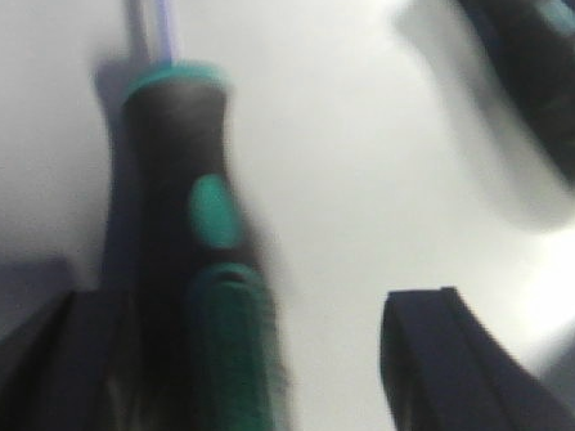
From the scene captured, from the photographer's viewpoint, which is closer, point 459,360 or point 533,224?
point 459,360

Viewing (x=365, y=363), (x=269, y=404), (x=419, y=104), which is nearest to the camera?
(x=269, y=404)

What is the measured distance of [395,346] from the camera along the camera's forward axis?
0.329ft

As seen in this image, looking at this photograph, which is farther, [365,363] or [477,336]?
[365,363]

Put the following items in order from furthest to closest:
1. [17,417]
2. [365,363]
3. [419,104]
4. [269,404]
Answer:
[419,104], [365,363], [269,404], [17,417]

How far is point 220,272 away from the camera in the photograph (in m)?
0.132

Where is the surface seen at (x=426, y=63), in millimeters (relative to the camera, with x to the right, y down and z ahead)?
(48, -53, 219)

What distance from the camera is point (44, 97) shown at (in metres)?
0.159

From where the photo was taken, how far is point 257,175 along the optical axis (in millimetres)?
179

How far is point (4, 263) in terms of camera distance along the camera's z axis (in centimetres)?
14.6

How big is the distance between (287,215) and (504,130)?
9.8 cm

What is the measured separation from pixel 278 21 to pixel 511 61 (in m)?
0.085

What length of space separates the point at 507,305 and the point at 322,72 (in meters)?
0.098

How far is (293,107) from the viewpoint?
0.188m

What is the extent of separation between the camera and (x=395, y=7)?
216 millimetres

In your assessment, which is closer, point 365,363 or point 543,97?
point 365,363

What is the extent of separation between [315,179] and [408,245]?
0.037m

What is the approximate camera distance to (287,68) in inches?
7.46

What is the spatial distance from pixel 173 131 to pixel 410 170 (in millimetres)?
90

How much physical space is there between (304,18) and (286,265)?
0.078 metres

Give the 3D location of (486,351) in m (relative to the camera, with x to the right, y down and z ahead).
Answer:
(0.028, 0.019, 0.091)

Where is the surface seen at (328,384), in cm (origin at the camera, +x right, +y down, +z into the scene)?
(1.1, 4.6, 17.9)

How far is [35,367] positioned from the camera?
3.49 inches
